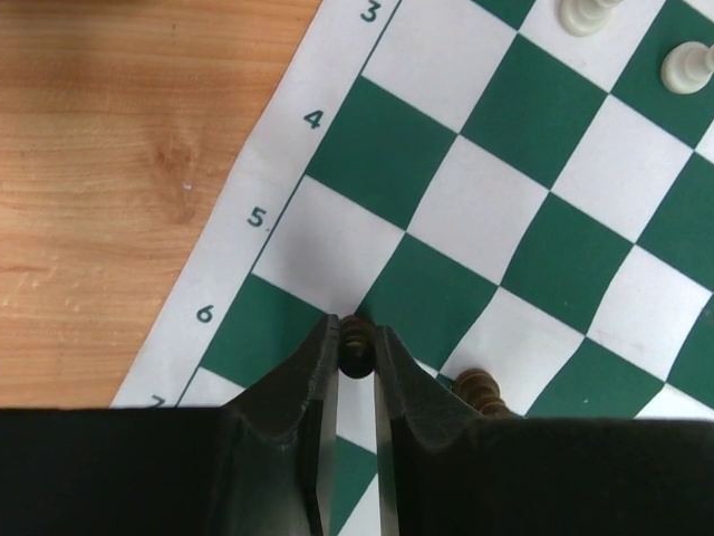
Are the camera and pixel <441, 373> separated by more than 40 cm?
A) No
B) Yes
A
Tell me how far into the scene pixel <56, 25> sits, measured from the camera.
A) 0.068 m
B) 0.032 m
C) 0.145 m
C
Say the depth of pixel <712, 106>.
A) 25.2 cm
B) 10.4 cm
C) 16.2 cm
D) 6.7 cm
C
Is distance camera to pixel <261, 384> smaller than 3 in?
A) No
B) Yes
A
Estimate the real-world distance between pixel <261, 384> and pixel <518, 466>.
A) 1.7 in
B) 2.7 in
B
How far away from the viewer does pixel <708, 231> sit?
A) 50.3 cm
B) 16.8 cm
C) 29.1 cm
B
